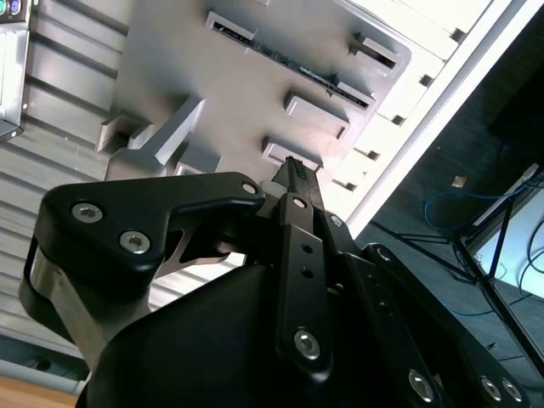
From where the picture was taken, point (478, 96) is about 1.10 meters away.
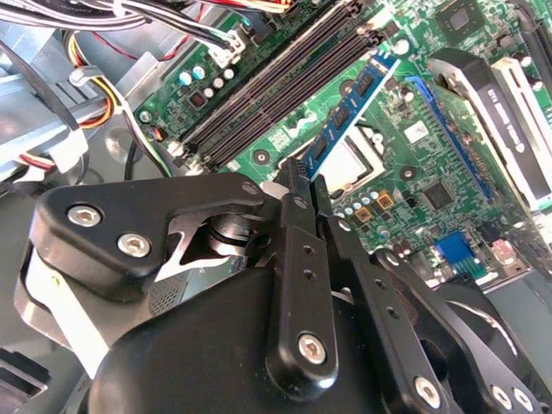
From where the picture was taken, point (231, 329) is about 0.07 meters away.
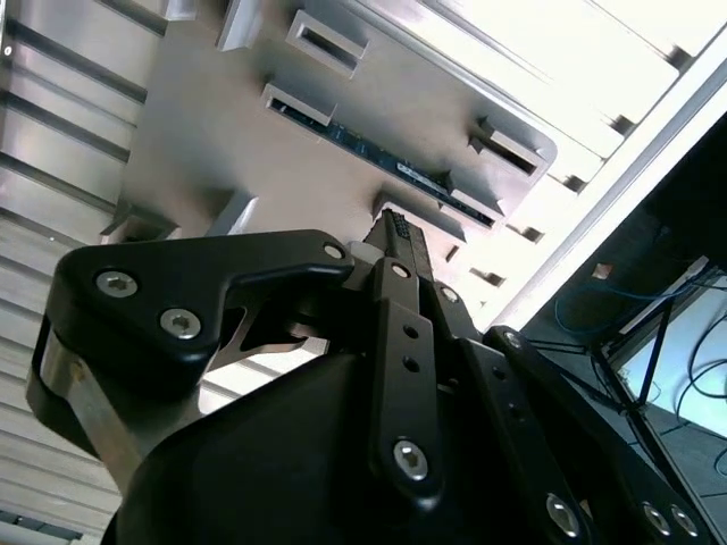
From where the picture was taken, point (283, 380) is about 0.08 meters away.
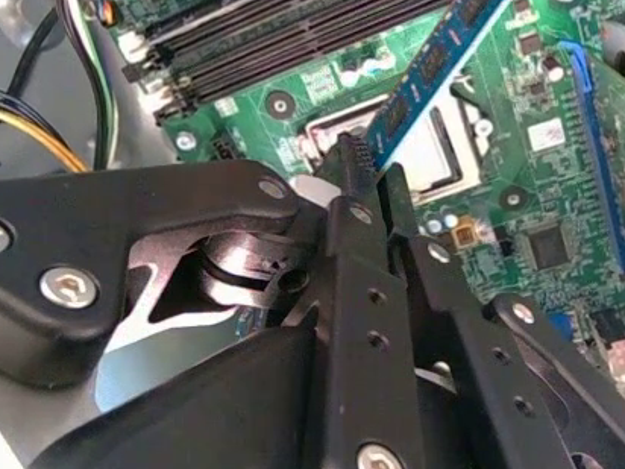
From where the picture was taken, point (467, 401) is about 0.09 meters away.
